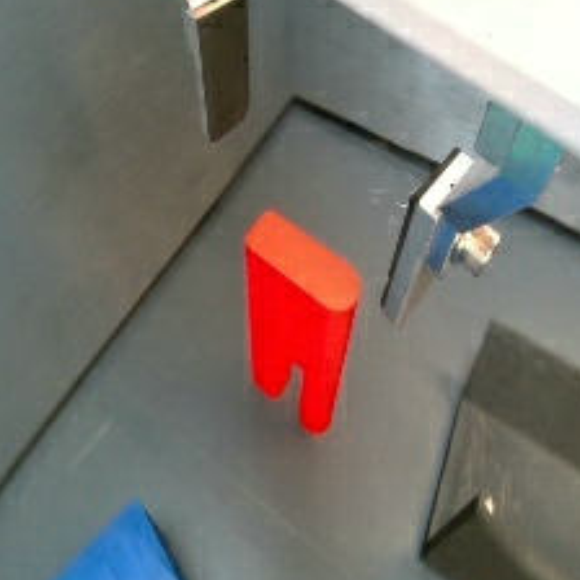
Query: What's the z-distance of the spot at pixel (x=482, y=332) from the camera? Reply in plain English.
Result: Around 282 millimetres.
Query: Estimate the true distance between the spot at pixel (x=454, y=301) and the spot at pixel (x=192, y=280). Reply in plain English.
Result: Straight line: 188 millimetres.
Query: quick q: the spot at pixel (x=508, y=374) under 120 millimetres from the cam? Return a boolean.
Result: false
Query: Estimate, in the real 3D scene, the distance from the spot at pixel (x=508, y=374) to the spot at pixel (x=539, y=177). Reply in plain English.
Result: Around 175 millimetres.
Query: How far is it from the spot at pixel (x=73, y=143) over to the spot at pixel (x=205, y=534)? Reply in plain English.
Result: Just about 193 millimetres.
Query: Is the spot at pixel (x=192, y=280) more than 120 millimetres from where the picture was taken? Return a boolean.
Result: true
